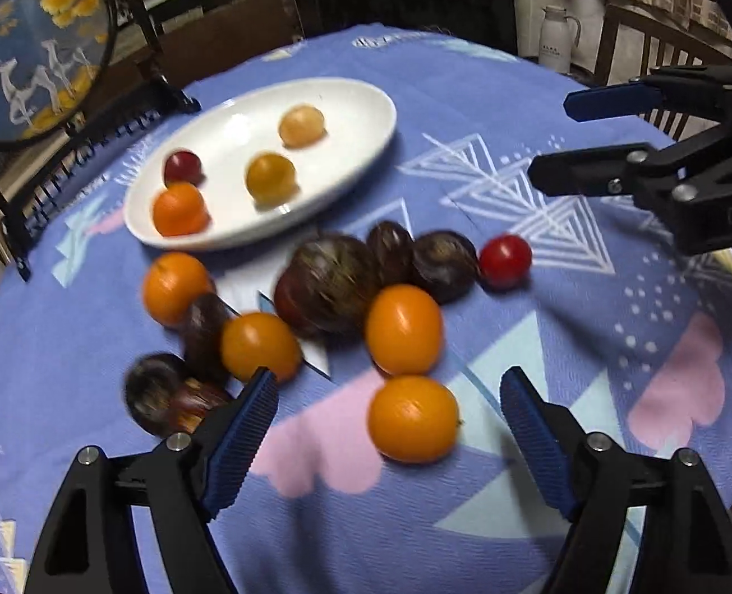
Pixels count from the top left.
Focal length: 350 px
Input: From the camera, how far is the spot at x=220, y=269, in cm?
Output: 22.4 centimeters
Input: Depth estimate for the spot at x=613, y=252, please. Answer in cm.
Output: 17.2 centimeters
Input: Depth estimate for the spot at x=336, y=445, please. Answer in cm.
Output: 14.6 centimeters
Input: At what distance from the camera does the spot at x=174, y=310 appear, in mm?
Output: 179 millimeters
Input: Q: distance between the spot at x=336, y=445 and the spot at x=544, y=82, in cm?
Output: 42.5 centimeters
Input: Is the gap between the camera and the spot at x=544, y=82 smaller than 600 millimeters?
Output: Yes
